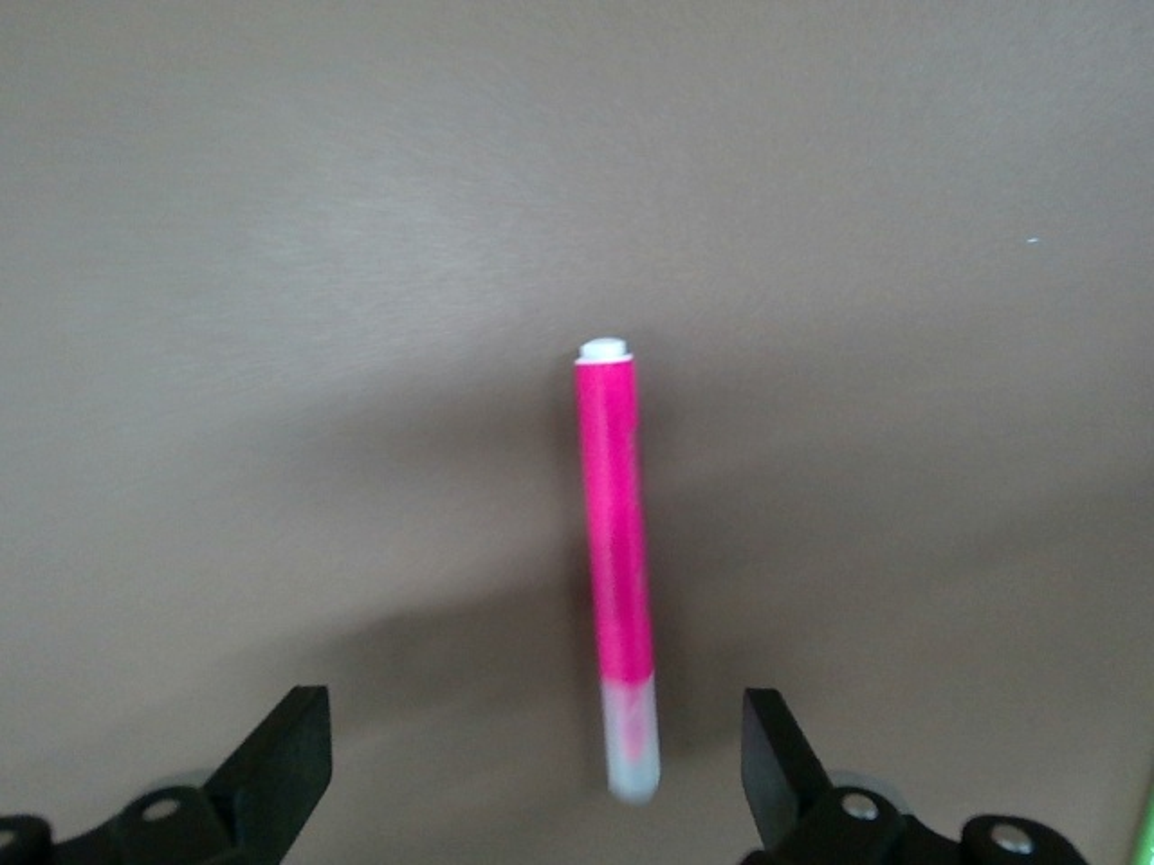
Not the length, the width: how wide is the marker, in cm?
Answer:
Around 1.5 cm.
Please tell me how long the marker is. In cm, please.
Answer:
Around 13.5 cm.
What is the distance between the camera and the marker, in cm?
Answer:
Around 18.5 cm.
